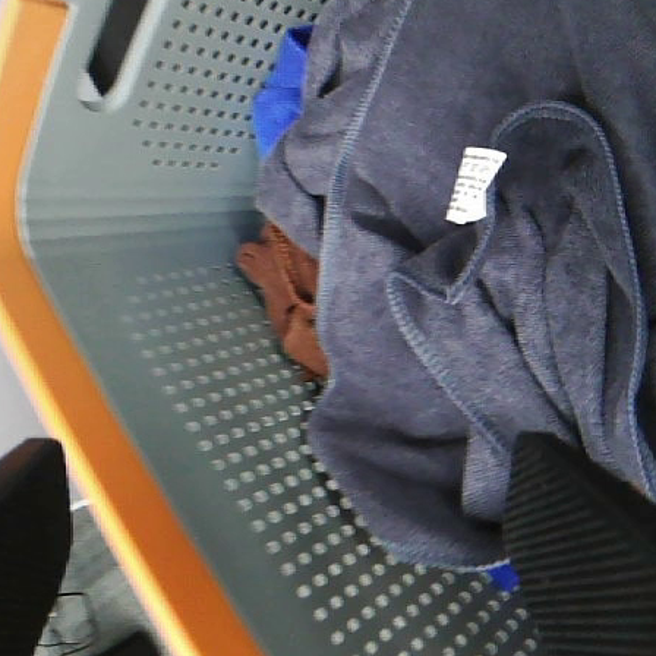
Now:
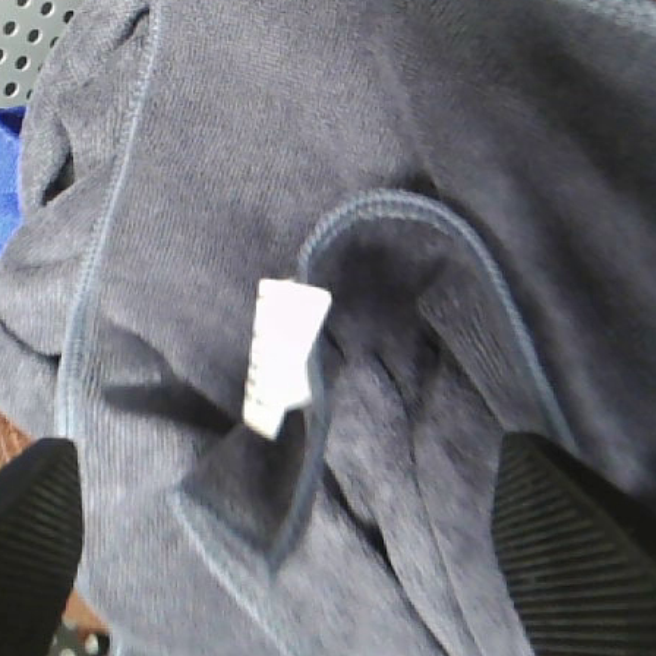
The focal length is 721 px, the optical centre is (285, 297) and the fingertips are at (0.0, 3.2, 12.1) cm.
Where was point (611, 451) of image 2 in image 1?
out of view
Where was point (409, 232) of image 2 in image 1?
[563, 128]
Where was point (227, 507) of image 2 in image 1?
[424, 278]
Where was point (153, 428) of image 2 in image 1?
[379, 241]
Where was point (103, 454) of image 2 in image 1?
[348, 252]
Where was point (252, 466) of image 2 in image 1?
[440, 261]
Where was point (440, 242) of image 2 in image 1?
[582, 136]
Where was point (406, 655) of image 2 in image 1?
[518, 389]
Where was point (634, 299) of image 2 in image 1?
out of view
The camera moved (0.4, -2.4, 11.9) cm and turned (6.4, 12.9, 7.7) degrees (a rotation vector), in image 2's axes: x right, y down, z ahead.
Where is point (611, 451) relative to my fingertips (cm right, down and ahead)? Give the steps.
In image 1: out of view, so can't triangulate
Estimated depth ≈ 15.1 cm
Right of the camera = (x − centre x) × depth ÷ focal length = (611 − 285) × 15.1 ÷ 721 = 6.8 cm
Down from the camera = (y − centre y) × depth ÷ focal length = (451 − 297) × 15.1 ÷ 721 = 3.2 cm
From the fingertips = (right, down, depth) − fingertips = (6.8, 3.2, 15.1) − (0.0, 3.2, 12.1) = (6.8, 0.0, 3.0) cm
Between the fingers? no
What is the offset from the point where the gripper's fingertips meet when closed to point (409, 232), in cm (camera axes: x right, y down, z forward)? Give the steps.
In image 1: (563, 128)
Lens distortion: too large to triangulate
Estimated depth ≈ 15.5 cm
Right of the camera = (x − centre x) × depth ÷ focal length = (409 − 285) × 15.5 ÷ 721 = 2.7 cm
Down from the camera = (y − centre y) × depth ÷ focal length = (232 − 297) × 15.5 ÷ 721 = -1.4 cm
From the fingertips = (right, down, depth) − fingertips = (2.7, -1.4, 15.5) − (0.0, 3.2, 12.1) = (2.7, -4.6, 3.4) cm
Between the fingers? no
